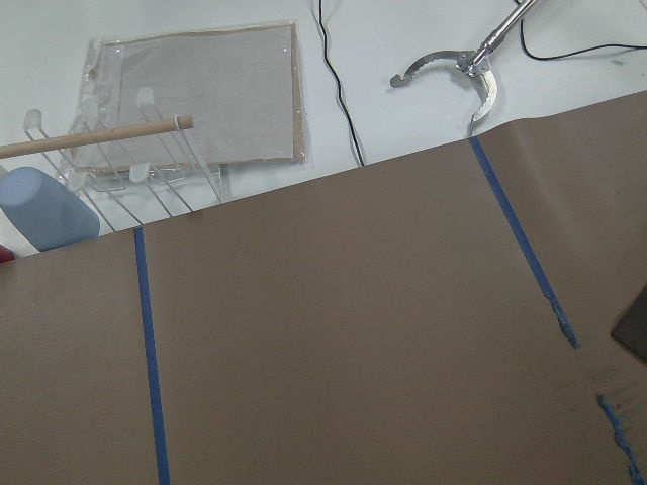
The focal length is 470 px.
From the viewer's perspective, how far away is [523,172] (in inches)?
20.86

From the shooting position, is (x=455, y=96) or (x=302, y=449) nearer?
(x=302, y=449)

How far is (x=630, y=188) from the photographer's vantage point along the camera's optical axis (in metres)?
0.51

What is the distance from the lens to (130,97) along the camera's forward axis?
0.74 meters

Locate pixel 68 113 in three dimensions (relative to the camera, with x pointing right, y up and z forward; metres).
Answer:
(-0.406, 0.209, 0.744)

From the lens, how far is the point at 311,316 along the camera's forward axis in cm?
48.3

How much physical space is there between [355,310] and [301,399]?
0.334ft

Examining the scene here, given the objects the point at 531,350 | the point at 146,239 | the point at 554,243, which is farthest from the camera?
the point at 146,239

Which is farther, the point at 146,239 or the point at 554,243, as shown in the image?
the point at 146,239

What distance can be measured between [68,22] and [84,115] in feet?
0.77

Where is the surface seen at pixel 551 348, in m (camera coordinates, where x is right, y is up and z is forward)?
(0.219, -0.099, 0.453)

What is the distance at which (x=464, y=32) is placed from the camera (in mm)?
753

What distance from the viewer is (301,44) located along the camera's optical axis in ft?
2.52

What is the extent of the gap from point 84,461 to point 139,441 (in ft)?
0.18

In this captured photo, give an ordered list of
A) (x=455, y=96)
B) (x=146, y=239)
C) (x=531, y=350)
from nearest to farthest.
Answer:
(x=531, y=350)
(x=146, y=239)
(x=455, y=96)

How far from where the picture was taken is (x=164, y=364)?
18.70 inches

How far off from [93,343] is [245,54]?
0.50 meters

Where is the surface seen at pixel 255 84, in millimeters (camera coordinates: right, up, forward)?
(-107, 250, 731)

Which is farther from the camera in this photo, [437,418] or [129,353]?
[129,353]

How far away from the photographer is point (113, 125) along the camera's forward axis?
0.72 meters

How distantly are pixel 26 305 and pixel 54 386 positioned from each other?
0.326 feet

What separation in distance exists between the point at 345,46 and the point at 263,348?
1.706 ft

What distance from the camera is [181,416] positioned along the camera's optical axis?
0.45 meters
